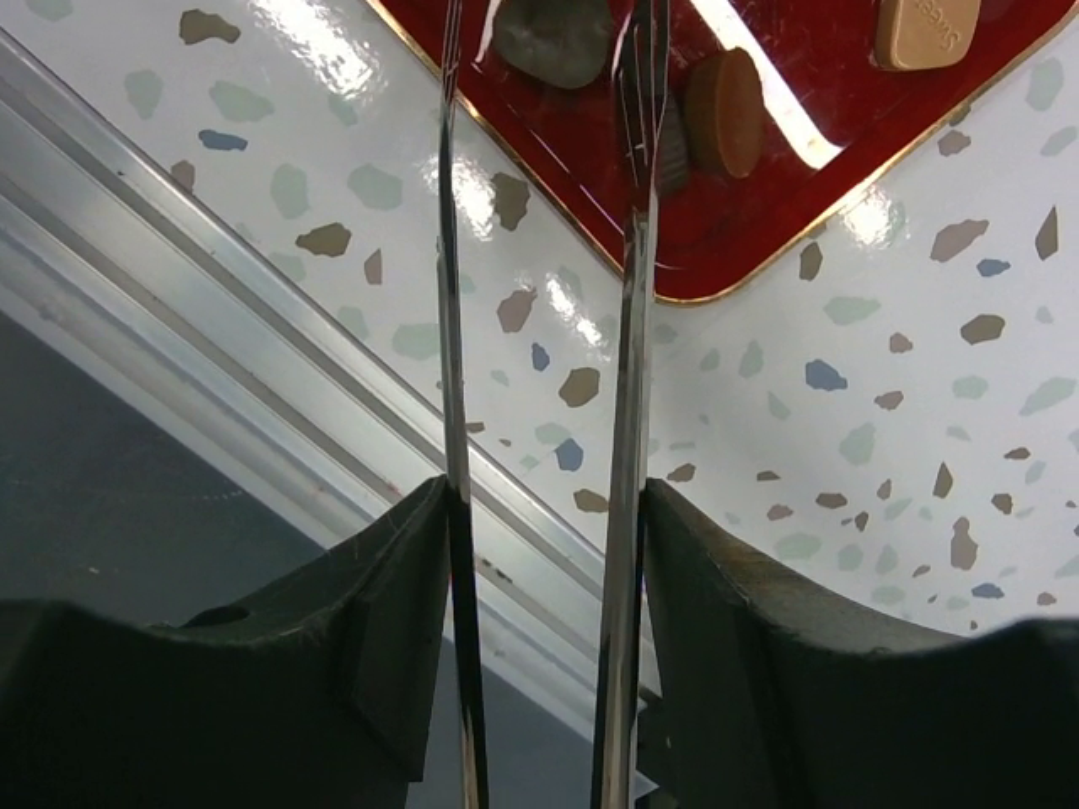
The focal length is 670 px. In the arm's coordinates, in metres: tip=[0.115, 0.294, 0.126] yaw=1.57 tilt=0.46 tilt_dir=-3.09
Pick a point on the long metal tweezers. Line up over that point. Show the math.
Long metal tweezers: pixel (462, 551)
Spot straight below the gripper: (557, 336)
Error right in the image ≈ -0.019 m
Error up in the image ≈ -0.014 m
Image right, in the arm's axes = (cos(yaw), sin(yaw)) = (cos(1.57), sin(1.57)) = (0.001, 1.000)
Image up, in the arm's axes = (-sin(yaw), cos(yaw)) = (-1.000, 0.001)
Move = error right · image right + error up · image up = -0.019 · (0.001, 1.000) + (-0.014) · (-1.000, 0.001) = (0.014, -0.019) m
Target = tip + move = (0.115, 0.294) + (0.014, -0.019) = (0.129, 0.275) m
Distance to move = √(0.014² + (-0.019)²) = 0.024 m
Lined up before the move (within 0.02 m)? 0.024 ≥ 0.02, so no
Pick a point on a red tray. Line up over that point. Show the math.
Red tray: pixel (860, 117)
Spot straight below the gripper: (557, 336)
Error right in the image ≈ 0.101 m
Error up in the image ≈ 0.078 m
Image right, in the arm's axes = (cos(yaw), sin(yaw)) = (cos(1.57), sin(1.57)) = (0.001, 1.000)
Image up, in the arm's axes = (-sin(yaw), cos(yaw)) = (-1.000, 0.001)
Move = error right · image right + error up · image up = 0.101 · (0.001, 1.000) + 0.078 · (-1.000, 0.001) = (-0.078, 0.101) m
Target = tip + move = (0.115, 0.294) + (-0.078, 0.101) = (0.037, 0.395) m
Distance to move = √((-0.078)² + 0.101²) = 0.128 m
Lined up before the move (within 0.02 m)? 0.128 ≥ 0.02, so no
